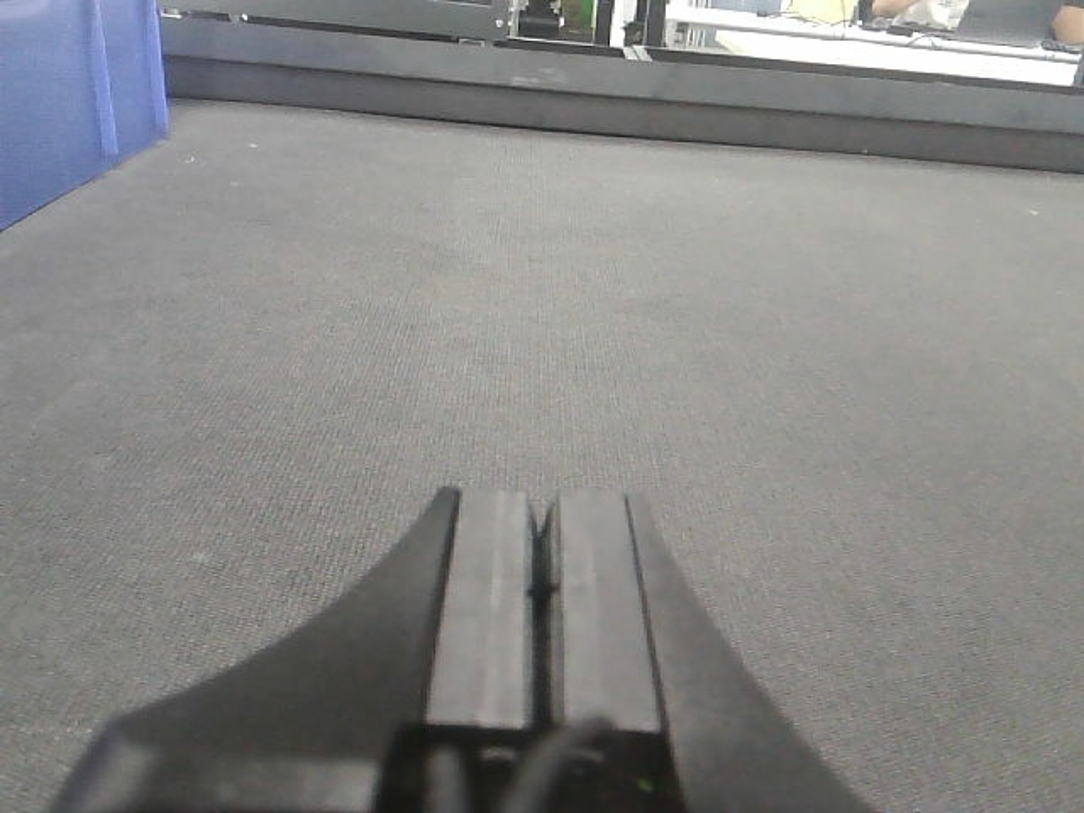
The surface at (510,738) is 13.6 cm above the table.
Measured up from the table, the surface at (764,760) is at 14.0 cm.
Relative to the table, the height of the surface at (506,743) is 13.5 cm.
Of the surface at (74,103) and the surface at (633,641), the surface at (633,641) is higher.
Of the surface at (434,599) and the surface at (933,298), the surface at (434,599) is higher.
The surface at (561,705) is 13.5 cm above the table.
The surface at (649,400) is 0.0 cm above the table.
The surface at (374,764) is 14.4 cm above the table.
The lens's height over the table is 19.6 cm.
